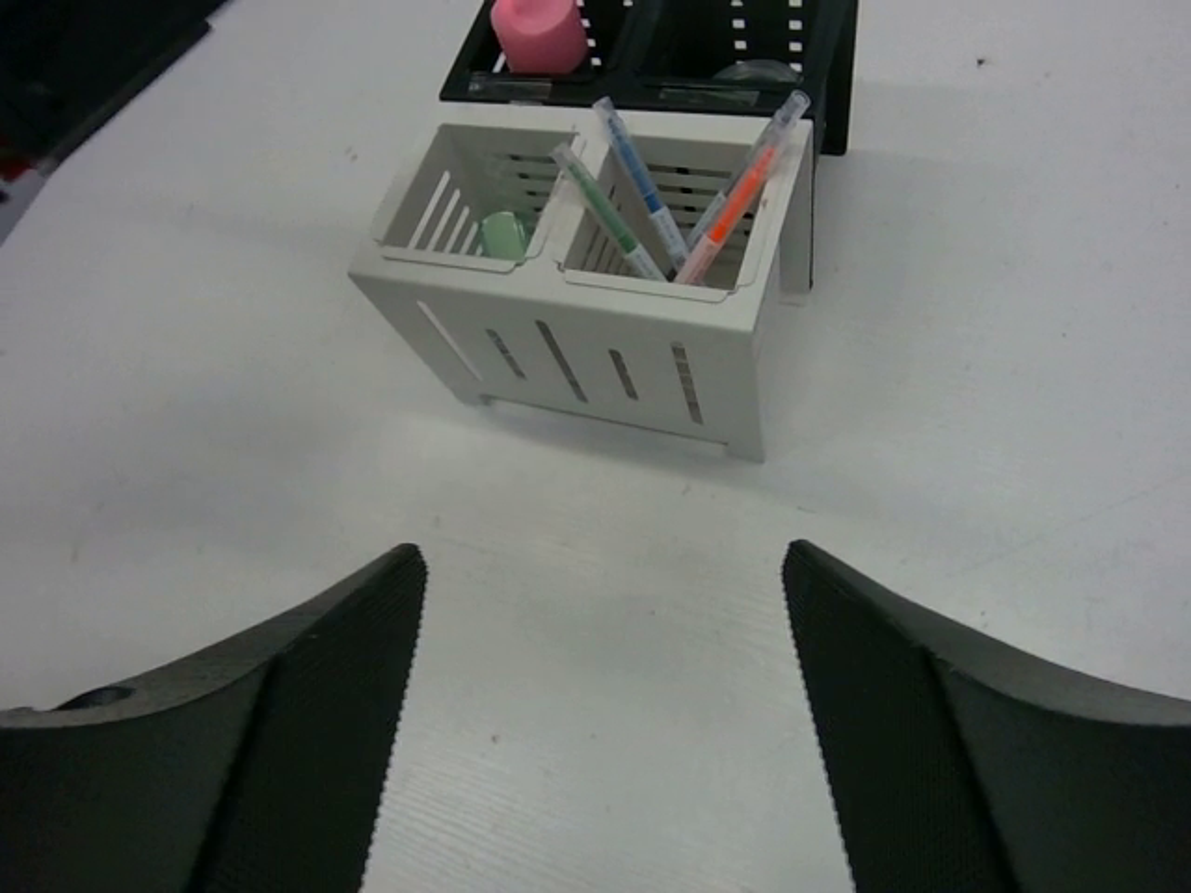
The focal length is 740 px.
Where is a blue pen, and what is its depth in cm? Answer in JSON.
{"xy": [618, 134], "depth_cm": 31.7}
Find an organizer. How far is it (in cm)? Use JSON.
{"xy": [551, 330], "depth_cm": 32.1}
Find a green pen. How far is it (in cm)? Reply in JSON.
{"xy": [577, 172], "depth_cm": 30.3}
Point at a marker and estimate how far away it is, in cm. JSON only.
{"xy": [795, 106], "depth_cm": 28.1}
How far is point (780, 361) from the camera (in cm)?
40.8
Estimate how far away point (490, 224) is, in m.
0.398
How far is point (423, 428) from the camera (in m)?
0.446
